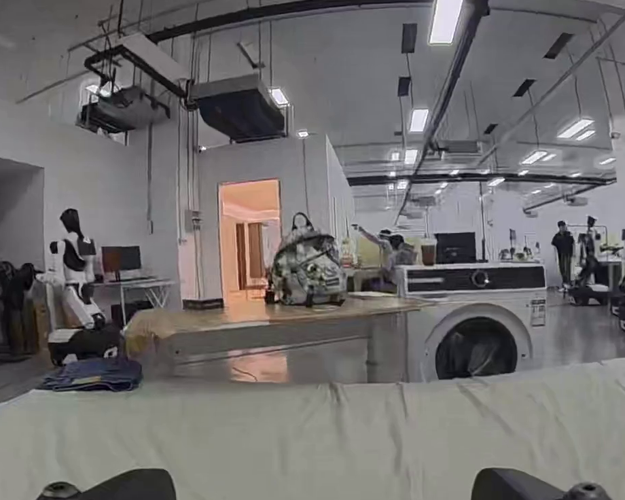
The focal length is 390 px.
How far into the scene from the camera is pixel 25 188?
14.093 feet

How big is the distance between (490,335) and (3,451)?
160.3 centimetres

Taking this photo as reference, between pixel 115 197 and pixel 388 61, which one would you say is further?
pixel 388 61

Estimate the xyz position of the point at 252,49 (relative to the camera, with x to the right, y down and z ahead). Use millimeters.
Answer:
(-1170, -3956, 6978)

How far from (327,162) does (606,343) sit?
5107 mm

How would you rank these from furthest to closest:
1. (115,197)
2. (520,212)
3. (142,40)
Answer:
(520,212) → (115,197) → (142,40)

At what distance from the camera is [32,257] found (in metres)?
4.206

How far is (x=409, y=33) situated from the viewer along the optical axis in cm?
669.2

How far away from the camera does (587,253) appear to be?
568.4cm

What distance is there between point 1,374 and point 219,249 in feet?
14.179

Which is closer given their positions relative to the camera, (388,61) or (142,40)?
(142,40)

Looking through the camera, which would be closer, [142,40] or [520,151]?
[142,40]

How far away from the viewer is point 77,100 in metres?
5.358

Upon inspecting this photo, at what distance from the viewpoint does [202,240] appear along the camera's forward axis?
6821 millimetres

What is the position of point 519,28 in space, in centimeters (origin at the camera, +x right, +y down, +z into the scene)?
(385.3, -433.1, 598.8)

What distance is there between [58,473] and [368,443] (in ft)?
1.712

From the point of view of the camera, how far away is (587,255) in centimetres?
567.9

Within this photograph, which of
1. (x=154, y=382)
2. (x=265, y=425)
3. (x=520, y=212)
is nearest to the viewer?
(x=265, y=425)

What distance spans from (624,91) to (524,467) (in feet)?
24.739

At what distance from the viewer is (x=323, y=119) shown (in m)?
8.921

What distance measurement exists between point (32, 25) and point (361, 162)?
7.201 meters

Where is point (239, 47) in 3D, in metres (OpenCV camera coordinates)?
(-1.408, -3.968, 6.881)

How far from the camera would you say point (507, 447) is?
0.523m
